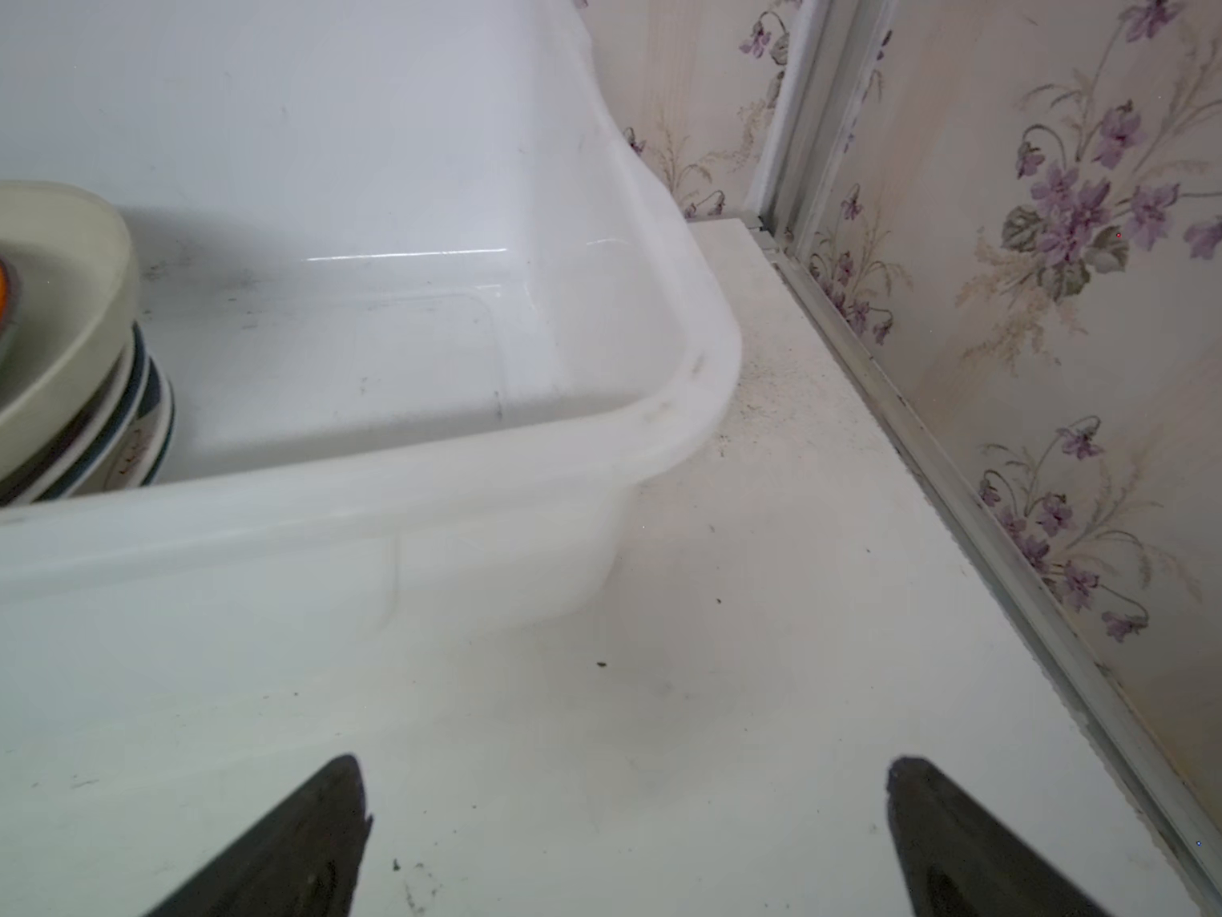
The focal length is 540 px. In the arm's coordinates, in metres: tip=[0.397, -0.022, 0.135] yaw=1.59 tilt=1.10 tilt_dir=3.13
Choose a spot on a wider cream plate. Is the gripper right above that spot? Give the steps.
Wider cream plate: at (54, 232)
Spot straight below the gripper: (591, 843)
Error right in the picture ≈ -0.257 m
Error up in the picture ≈ 0.219 m
Picture right, in the arm's axes = (cos(yaw), sin(yaw)) = (cos(1.59), sin(1.59)) = (-0.019, 1.000)
Picture up, in the arm's axes = (-sin(yaw), cos(yaw)) = (-1.000, -0.019)
Move = error right · picture right + error up · picture up = -0.257 · (-0.019, 1.000) + 0.219 · (-1.000, -0.019) = (-0.214, -0.261) m
Target = tip + move = (0.397, -0.022) + (-0.214, -0.261) = (0.183, -0.283) m
Distance to move = √((-0.214)² + (-0.261)²) = 0.338 m
Lined up (within 0.02 m)? 0.338 ≥ 0.02, so no
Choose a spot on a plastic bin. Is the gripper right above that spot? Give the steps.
Plastic bin: at (444, 335)
Spot straight below the gripper: (591, 843)
Error right in the picture ≈ -0.097 m
Error up in the picture ≈ 0.249 m
Picture right, in the arm's axes = (cos(yaw), sin(yaw)) = (cos(1.59), sin(1.59)) = (-0.019, 1.000)
Picture up, in the arm's axes = (-sin(yaw), cos(yaw)) = (-1.000, -0.019)
Move = error right · picture right + error up · picture up = -0.097 · (-0.019, 1.000) + 0.249 · (-1.000, -0.019) = (-0.247, -0.102) m
Target = tip + move = (0.397, -0.022) + (-0.247, -0.102) = (0.150, -0.124) m
Distance to move = √((-0.247)² + (-0.102)²) = 0.267 m
Lined up (within 0.02 m)? 0.267 ≥ 0.02, so no
